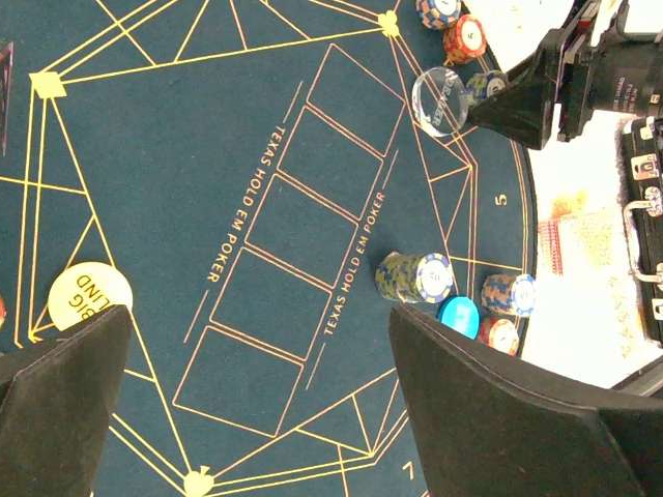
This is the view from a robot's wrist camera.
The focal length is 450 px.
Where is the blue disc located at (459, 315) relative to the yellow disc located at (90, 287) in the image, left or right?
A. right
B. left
A

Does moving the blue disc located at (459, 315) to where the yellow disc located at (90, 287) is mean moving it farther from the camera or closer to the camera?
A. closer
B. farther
A

